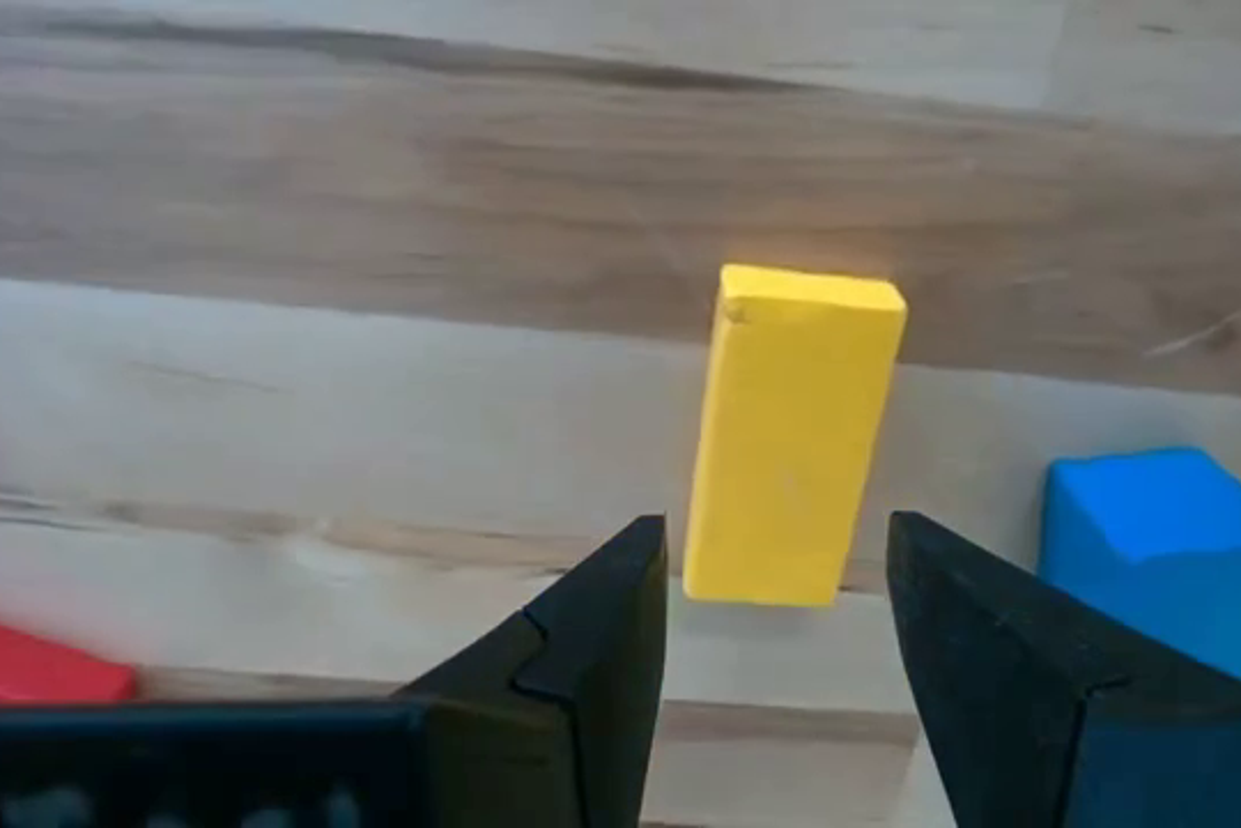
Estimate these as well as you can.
Would the yellow block near column 787, row 438 go between two walls 0.065 meters apart? (yes/no)
yes
Longest side of the yellow block near column 787, row 438 — how long (m)? Number only.
0.060
Tell me how far into the scene the blue block near column 1173, row 553 sits, measured from the camera. Answer in m. Number only.
0.119
The yellow block near column 787, row 438 — depth (m)? Number only.
0.124
